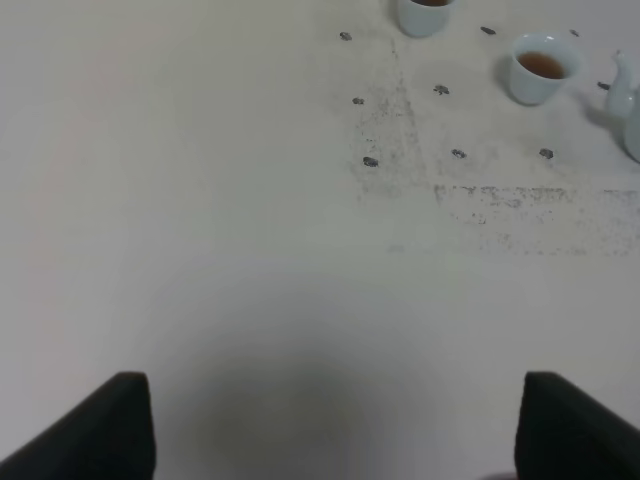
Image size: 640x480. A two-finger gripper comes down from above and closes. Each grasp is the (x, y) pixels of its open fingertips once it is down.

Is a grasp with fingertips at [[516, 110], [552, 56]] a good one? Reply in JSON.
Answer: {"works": true}

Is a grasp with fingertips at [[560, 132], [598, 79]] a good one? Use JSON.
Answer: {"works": false, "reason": "slips"}

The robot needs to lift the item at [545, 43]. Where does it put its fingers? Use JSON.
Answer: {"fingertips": [[508, 56], [561, 110]]}

